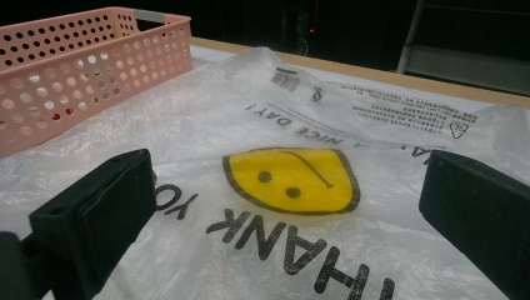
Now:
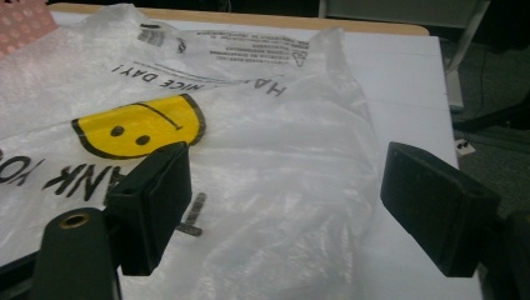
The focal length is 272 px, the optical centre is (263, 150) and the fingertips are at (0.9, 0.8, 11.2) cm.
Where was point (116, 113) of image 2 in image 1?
[267, 158]
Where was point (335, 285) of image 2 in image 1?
out of view
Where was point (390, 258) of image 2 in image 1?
out of view
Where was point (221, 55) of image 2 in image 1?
[364, 112]
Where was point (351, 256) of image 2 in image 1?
out of view
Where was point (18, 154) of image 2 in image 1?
[169, 182]
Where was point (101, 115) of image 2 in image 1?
[252, 158]
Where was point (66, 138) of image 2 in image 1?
[214, 174]
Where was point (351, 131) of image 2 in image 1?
out of view
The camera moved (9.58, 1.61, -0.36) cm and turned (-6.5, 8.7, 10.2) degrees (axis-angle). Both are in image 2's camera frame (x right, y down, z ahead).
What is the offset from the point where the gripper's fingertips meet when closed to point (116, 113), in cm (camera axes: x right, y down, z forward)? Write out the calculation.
Same point in image 1: (267, 158)
Lens distortion: small
Without the rotation = (267, 158) rotated by (6.5, -8.7, -10.2) degrees = (224, 130)
Parallax in x = 224 - 116 = 108 px
Pixels from centre = 224 - 263 = -39 px
Depth = (focal length × move right - pixels from centre × move ahead) / parallax = (272 × 9.58 - (-39) × (-0.36)) / 108 = (2605.76 - 14.04) / 108 = 2591.72 / 108 = 24.0 cm
Right of the camera = (x - centre x) × depth / focal length = (116 - 263) × 24.0 / 272 = -13.0 cm
Down from the camera = (y - centre y) × depth / focal length = (113 - 150) × 24.0 / 272 = -3.3 cm
Offset = (right, down, depth) - fingertips = (-13.0, -3.3, 24.0) - (0.9, 0.8, 11.2) = (-13.9, -4.1, 12.8) cm
Between the fingers? no
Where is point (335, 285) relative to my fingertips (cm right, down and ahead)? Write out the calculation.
Same point in image 1: out of view, so can't triangulate
Estimated depth ≈ 14.0 cm
Right of the camera = (x - centre x) × depth / focal length = (335 - 263) × 14.0 / 272 = 3.7 cm
Down from the camera = (y - centre y) × depth / focal length = (285 - 150) × 14.0 / 272 = 6.9 cm
Offset = (right, down, depth) - fingertips = (3.7, 6.9, 14.0) - (0.9, 0.8, 11.2) = (2.8, 6.1, 2.8) cm
Between the fingers? no
